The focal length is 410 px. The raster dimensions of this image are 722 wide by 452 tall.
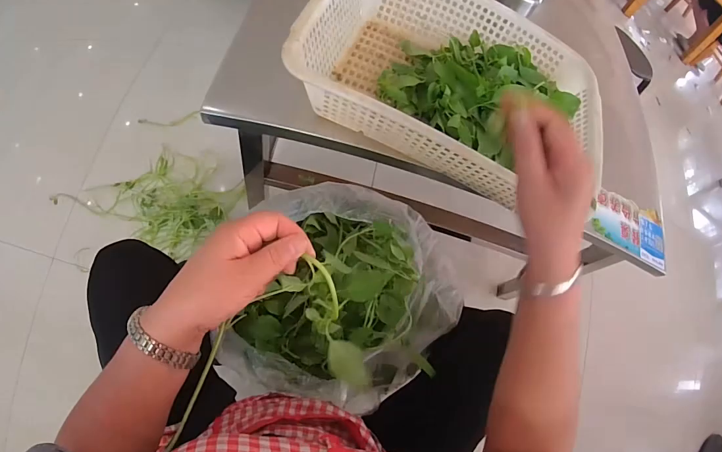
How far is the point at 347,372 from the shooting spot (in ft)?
1.180

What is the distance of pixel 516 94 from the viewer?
268 millimetres

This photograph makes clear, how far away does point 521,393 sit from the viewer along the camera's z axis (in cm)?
30.4

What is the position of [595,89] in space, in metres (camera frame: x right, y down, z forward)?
(0.344, -0.204, 0.491)

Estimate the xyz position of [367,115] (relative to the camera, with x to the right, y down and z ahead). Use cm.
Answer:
(1.1, -12.3, 44.3)

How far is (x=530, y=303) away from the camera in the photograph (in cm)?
30.8

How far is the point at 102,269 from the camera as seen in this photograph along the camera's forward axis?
44.6 centimetres

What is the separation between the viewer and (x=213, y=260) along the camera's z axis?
0.287m

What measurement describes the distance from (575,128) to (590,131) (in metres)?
0.030

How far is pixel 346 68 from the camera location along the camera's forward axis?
53.9 centimetres

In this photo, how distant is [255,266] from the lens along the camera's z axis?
29.6 centimetres

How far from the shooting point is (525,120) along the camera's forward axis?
0.267m

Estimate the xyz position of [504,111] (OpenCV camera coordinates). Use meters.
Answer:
(0.106, -0.084, 0.273)
